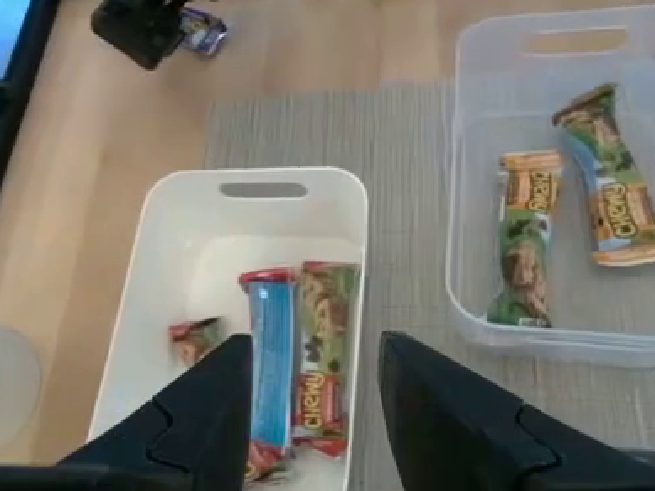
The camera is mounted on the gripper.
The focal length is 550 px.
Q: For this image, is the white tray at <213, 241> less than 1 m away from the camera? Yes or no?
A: yes
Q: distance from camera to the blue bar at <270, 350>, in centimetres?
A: It's about 33.4 cm away.
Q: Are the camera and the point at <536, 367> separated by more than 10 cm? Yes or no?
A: yes
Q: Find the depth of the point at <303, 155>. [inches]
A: Estimated at 17.1 in.
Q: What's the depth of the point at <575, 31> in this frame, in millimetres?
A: I'd estimate 376 mm.
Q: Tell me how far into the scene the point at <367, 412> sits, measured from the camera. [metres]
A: Roughly 0.344 m.
